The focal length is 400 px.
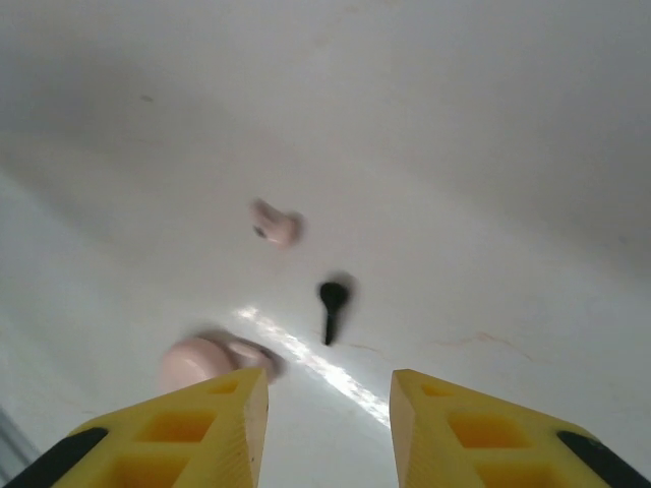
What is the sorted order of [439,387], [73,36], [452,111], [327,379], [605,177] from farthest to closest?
[73,36] > [327,379] > [452,111] > [605,177] > [439,387]

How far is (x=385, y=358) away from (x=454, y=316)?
0.130 feet

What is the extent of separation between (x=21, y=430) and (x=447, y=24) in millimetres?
405

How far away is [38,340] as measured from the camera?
0.297 m

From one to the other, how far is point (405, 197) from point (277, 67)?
0.098 meters

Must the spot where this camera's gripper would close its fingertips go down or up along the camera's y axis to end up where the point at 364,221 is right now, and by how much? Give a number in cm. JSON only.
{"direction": "up", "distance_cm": 4.5}

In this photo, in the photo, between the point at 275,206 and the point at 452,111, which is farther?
the point at 275,206

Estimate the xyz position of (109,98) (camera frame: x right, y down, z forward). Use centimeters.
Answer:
(-13.9, -9.4, 25.7)

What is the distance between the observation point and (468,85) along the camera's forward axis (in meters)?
0.175

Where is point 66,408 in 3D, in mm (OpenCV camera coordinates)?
(-187, 122, 289)

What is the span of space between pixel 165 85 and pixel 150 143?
0.036 metres

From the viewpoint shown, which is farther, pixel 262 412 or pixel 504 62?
pixel 504 62

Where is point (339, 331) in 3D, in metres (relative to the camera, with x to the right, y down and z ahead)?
(0.009, 0.046, 0.203)

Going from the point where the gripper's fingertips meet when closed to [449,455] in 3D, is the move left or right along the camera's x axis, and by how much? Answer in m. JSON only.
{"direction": "right", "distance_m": 0.017}

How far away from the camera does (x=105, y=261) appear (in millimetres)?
265

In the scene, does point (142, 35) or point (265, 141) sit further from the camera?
point (142, 35)

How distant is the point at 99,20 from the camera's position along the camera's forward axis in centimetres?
25.8

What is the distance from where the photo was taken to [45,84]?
0.281 metres

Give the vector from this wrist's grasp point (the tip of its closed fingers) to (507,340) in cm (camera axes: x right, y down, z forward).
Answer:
(7.9, 0.9, 7.9)

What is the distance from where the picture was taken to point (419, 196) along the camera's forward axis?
0.185 meters

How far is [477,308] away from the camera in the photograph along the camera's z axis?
177 millimetres

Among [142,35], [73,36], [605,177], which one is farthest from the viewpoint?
[73,36]

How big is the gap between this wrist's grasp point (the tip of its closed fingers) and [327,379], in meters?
0.119

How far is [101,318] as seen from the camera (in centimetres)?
26.9

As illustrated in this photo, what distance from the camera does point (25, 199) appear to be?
295 millimetres

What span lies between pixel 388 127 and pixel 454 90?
0.033m

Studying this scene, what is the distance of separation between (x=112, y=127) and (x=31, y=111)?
85 millimetres
